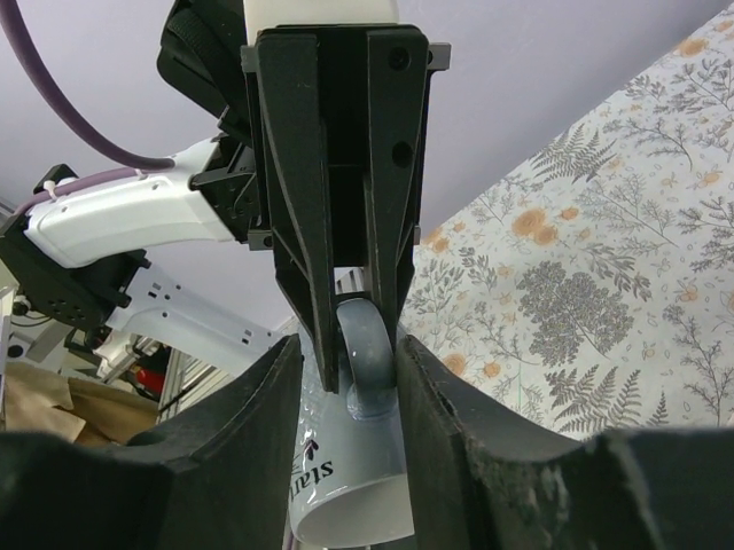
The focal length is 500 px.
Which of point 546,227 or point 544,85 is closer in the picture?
point 546,227

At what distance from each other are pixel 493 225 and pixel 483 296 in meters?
0.12

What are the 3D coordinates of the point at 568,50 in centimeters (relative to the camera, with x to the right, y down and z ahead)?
(28.5, -31.8, 71.2)

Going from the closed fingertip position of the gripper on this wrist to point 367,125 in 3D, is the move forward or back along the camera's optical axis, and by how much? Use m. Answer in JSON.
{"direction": "forward", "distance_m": 0.032}

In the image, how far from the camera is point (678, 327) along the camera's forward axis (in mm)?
453

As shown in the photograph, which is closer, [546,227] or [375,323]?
[375,323]

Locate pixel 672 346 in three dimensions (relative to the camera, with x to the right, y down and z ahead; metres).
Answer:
(0.272, 0.064, 0.446)

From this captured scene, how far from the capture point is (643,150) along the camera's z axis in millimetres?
602

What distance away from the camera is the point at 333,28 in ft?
0.57

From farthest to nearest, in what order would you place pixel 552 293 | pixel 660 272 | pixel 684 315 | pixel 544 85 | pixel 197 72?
pixel 544 85
pixel 552 293
pixel 660 272
pixel 684 315
pixel 197 72

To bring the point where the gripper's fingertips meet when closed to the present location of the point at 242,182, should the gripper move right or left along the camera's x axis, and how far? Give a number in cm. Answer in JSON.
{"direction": "left", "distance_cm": 7.2}

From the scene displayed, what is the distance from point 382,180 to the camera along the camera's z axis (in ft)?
0.58

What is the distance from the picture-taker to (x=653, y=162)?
58.0cm

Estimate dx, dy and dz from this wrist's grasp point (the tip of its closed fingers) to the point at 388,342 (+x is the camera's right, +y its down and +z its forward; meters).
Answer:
(0.012, 0.002, 0.012)

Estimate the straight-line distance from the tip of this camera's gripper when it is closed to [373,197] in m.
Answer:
0.05

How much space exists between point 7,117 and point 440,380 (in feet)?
2.55

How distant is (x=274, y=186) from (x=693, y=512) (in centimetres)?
18.2

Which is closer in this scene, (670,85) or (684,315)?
(684,315)

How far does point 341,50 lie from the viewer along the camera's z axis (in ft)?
0.59

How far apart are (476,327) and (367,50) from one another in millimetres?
482

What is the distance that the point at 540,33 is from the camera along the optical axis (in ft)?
2.27

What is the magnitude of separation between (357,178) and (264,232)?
0.05 m

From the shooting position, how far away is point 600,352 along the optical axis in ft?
1.60

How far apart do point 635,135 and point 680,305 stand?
259 mm

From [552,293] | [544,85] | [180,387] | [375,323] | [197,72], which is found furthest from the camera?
[180,387]

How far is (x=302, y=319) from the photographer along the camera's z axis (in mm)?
195

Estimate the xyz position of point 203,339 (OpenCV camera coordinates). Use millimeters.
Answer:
(-163, 64, 486)
